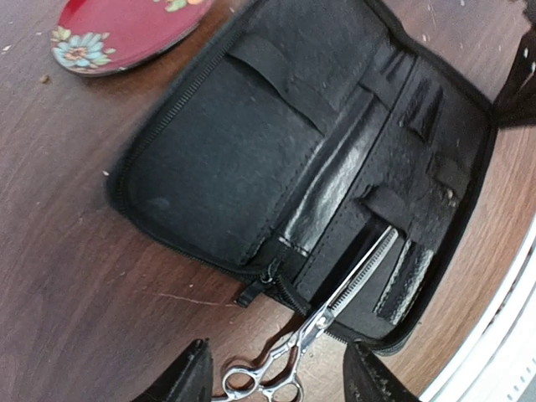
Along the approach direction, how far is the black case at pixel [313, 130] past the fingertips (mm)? Approximately 114 millimetres.
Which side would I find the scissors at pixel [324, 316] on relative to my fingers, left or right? Right.
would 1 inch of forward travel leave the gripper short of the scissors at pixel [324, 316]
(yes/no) Yes.
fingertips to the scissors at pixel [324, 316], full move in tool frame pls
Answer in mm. Right: 30 millimetres, down: 45 millimetres, forward: 63 millimetres.
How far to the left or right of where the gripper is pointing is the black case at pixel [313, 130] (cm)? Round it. Right: 2 centimetres.
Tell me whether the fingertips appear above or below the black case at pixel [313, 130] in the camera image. Below.
